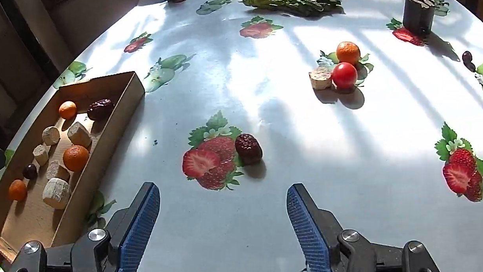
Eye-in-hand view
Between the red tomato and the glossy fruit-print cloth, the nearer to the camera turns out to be the glossy fruit-print cloth.
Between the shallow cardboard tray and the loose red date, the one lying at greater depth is the shallow cardboard tray.
